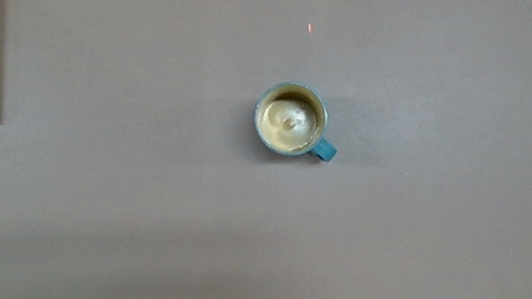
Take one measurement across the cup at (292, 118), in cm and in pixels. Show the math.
Actual span ≈ 9.1 cm
Opposite edges: (254, 113), (327, 123)
Span in pixels = √((327 - 254)² + (123 - 113)²) = 74 px
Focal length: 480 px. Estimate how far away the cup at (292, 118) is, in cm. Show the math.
Depth = focal length · actual span / span in pixels = 480 · 9.1 / 74 = 59.0 cm
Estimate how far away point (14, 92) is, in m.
0.63
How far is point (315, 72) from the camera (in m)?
0.64
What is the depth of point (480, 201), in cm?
63.9
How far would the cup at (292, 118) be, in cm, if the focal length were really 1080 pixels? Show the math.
Depth = focal length · actual span / span in pixels = 1080 · 9.1 / 74 = 132.8 cm
